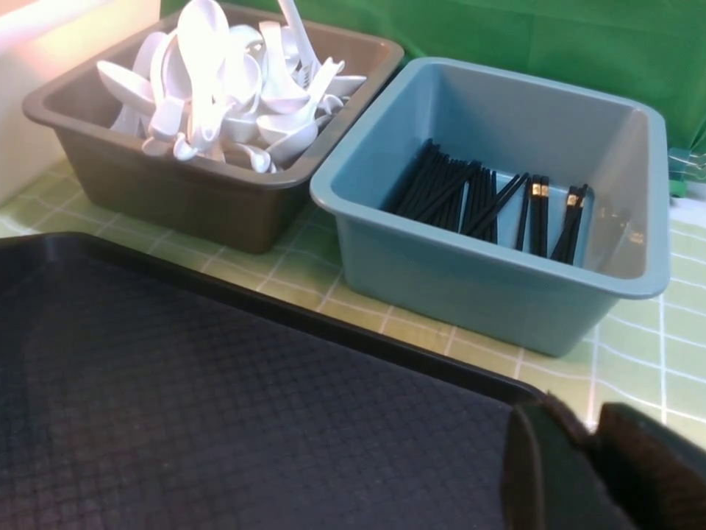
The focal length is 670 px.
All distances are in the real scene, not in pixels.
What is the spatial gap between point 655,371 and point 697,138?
0.857 ft

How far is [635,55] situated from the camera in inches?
23.63

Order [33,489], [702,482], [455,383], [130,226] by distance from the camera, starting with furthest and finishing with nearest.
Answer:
[130,226] → [455,383] → [33,489] → [702,482]

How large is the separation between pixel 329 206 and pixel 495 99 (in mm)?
276

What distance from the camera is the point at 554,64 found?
63.2 centimetres

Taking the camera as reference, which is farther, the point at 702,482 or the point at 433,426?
the point at 433,426

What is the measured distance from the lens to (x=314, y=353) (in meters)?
0.44

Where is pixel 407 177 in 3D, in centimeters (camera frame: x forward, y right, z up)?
(63.1, 5.1, 8.2)

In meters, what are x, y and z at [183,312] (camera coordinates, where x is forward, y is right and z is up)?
(0.463, -0.119, -0.033)

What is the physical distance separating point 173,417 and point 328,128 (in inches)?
9.71

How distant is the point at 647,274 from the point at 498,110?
280mm

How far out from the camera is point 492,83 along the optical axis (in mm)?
626

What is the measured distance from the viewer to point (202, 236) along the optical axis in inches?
20.91

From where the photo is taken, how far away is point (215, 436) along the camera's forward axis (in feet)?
1.25

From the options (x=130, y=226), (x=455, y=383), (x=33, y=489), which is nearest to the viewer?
(x=33, y=489)

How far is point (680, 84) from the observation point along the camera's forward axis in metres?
0.60

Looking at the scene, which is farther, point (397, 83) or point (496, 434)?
point (397, 83)

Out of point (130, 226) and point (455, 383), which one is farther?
point (130, 226)

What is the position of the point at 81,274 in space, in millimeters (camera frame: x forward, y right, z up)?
(484, -200, -7)

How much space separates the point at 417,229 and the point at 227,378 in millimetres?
152

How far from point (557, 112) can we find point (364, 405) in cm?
35.3

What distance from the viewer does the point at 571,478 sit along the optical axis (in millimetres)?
87

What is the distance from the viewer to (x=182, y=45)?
0.53 meters
